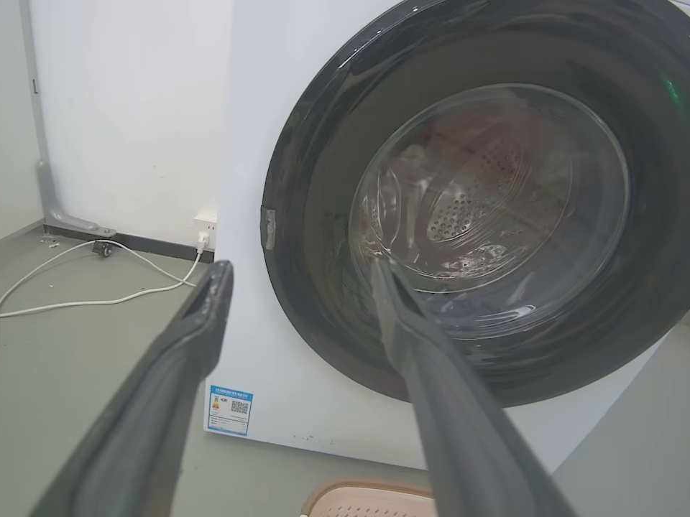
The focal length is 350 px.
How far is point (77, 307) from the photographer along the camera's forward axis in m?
0.846

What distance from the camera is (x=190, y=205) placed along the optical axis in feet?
3.510

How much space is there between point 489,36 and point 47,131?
118.8cm

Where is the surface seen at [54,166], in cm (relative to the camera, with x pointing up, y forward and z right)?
(28.5, 97.6, -89.3)

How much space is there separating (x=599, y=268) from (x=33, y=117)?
1.329m

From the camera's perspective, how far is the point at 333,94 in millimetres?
326

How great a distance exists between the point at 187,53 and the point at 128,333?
721 millimetres

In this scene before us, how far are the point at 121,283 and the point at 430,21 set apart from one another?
40.53 inches

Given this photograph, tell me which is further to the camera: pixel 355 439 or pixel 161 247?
pixel 161 247

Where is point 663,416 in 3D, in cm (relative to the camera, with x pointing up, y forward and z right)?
(-40.0, 92.7, 80.1)

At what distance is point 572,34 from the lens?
0.305m

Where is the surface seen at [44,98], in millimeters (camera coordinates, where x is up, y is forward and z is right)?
(453, 877, -848)

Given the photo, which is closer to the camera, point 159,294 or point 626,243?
point 626,243

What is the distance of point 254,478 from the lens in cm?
58.4

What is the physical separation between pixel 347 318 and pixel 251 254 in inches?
5.73

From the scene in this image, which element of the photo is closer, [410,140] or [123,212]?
[410,140]

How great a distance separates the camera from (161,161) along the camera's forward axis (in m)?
0.989

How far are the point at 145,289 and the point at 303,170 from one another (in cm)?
84.2

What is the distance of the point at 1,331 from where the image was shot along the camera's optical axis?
71.8 centimetres

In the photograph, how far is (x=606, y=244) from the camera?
42.6 centimetres

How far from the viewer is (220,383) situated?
54.5 centimetres

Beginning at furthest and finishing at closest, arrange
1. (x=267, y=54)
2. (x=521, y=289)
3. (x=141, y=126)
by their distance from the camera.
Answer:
(x=141, y=126) → (x=521, y=289) → (x=267, y=54)

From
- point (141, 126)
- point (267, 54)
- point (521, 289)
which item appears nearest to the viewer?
point (267, 54)
